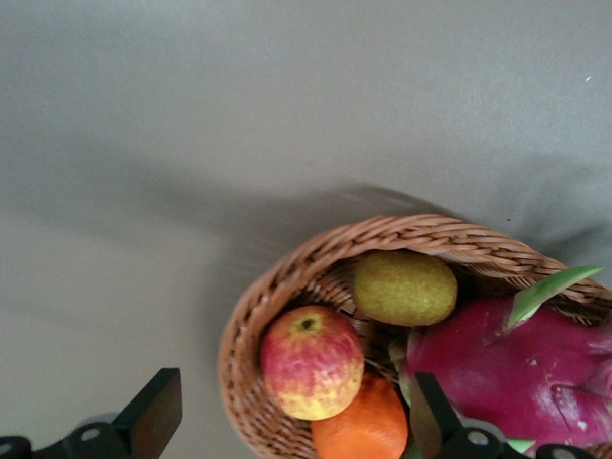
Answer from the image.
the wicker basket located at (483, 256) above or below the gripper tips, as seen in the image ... above
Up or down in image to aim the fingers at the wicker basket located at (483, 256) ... up
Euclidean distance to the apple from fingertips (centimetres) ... 7.7
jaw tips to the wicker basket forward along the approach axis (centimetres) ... 6.6
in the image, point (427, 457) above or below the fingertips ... below
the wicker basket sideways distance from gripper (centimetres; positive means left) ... -10.4
